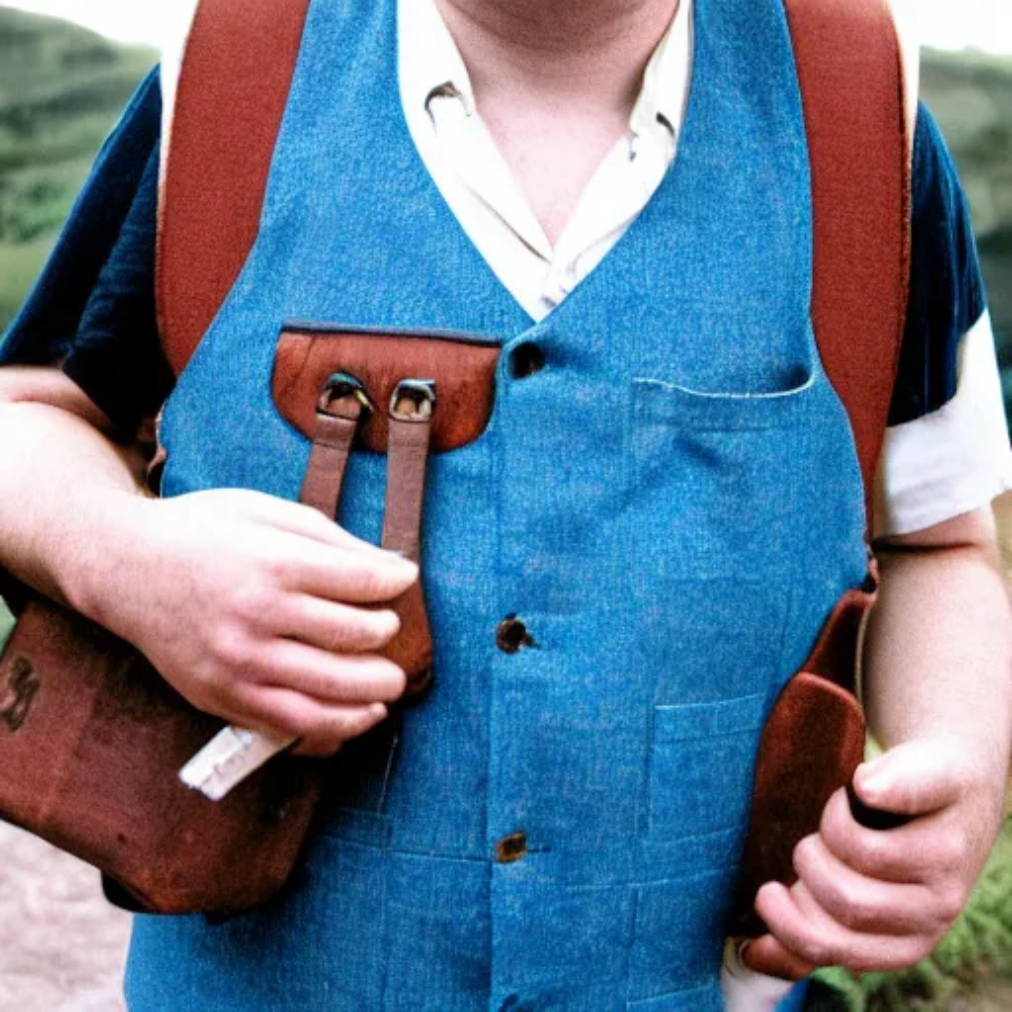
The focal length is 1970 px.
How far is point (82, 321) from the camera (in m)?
1.016
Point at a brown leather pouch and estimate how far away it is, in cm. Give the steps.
Location: (805, 754)
Edges: (742, 935), (872, 576)
Apparent size = sqrt((872 - 742)^2 + (935 - 576)^2) = 382 px
Real size: about 19.1 cm
Distance = focal length * real size / apparent size = 1970 * 19.1 / 382 = 98.5 cm
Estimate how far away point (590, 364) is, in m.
0.932
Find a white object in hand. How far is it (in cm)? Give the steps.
Location: (230, 759)
Edges: (184, 783), (293, 738)
Apparent size = sqrt((293 - 184)^2 + (783 - 738)^2) = 118 px
Real size: about 5.4 cm
Distance = focal length * real size / apparent size = 1970 * 5.4 / 118 = 90.2 cm
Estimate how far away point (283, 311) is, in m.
0.951
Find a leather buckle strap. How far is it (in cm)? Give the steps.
Location: (400, 495)
Edges: (352, 376), (423, 688)
Apparent size = sqrt((423 - 352)^2 + (688 - 376)^2) = 320 px
Real size: about 15.1 cm
Distance = focal length * real size / apparent size = 1970 * 15.1 / 320 = 93.0 cm
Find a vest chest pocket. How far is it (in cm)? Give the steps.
Location: (716, 477)
Edges: (661, 580), (811, 374)
Apparent size = sqrt((811 - 661)^2 + (580 - 374)^2) = 255 px
Real size: about 12.3 cm
Distance = focal length * real size / apparent size = 1970 * 12.3 / 255 = 95.0 cm
